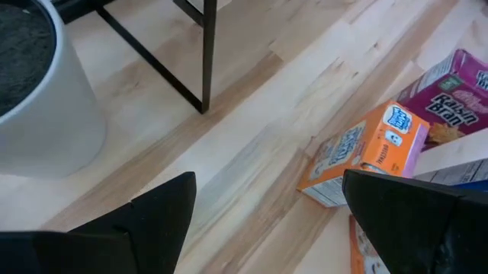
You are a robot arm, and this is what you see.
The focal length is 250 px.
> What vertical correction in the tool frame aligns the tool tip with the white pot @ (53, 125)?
0.8 centimetres up
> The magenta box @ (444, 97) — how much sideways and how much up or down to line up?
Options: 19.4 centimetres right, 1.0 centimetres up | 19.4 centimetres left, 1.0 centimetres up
19.4 centimetres right, 1.0 centimetres up
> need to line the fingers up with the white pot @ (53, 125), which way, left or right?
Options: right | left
left
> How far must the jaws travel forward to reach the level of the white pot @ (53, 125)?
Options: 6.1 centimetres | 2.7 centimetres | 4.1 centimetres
6.1 centimetres
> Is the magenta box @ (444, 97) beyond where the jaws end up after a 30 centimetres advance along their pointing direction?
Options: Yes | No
No
